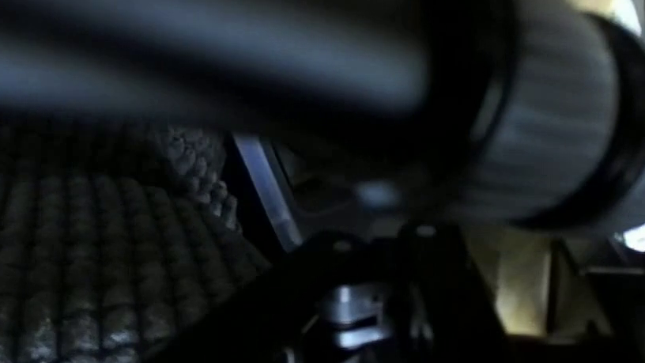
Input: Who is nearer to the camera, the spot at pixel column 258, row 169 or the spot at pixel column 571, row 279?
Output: the spot at pixel column 571, row 279
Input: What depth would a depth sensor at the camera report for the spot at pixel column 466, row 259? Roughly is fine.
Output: approximately 11 centimeters
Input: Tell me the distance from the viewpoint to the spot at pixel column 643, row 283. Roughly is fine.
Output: approximately 10 centimeters
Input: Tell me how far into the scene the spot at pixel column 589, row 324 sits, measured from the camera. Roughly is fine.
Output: approximately 10 centimeters
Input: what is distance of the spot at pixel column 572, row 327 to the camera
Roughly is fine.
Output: approximately 11 centimeters
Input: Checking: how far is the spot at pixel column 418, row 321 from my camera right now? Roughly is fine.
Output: approximately 10 centimeters
